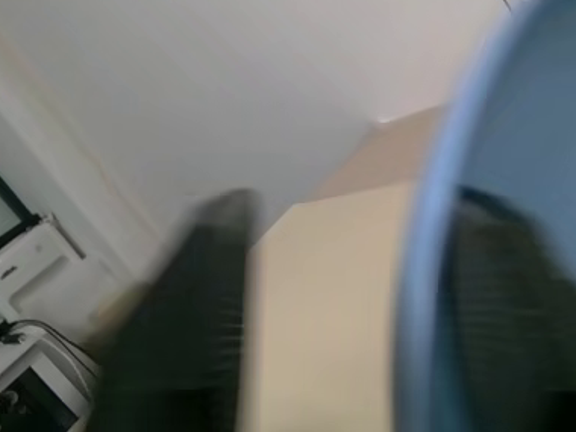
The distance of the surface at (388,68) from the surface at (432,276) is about 31 inches.
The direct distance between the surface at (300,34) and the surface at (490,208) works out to 32 inches.
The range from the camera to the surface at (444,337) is 3 inches.
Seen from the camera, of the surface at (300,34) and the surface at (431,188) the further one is the surface at (300,34).
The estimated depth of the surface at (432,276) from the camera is 3 inches.
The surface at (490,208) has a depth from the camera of 3 inches.
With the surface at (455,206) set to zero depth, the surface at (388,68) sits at 29 inches.
